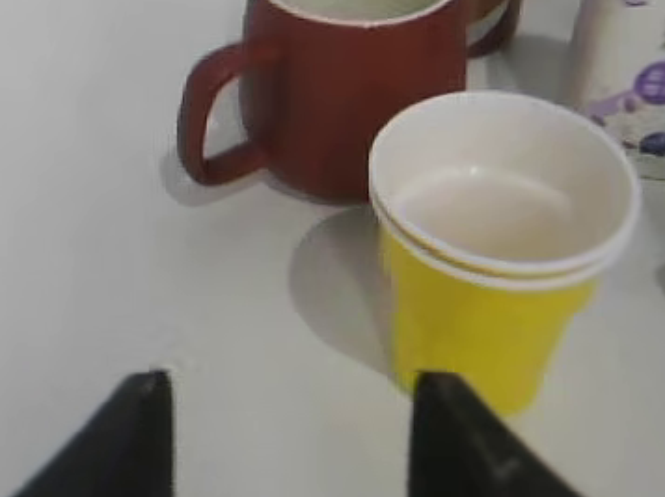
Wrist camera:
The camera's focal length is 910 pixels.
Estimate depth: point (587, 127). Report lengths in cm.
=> About 27 cm.
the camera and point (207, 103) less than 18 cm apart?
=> No.
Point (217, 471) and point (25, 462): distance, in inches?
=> About 2 in.
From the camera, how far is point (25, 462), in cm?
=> About 28 cm.
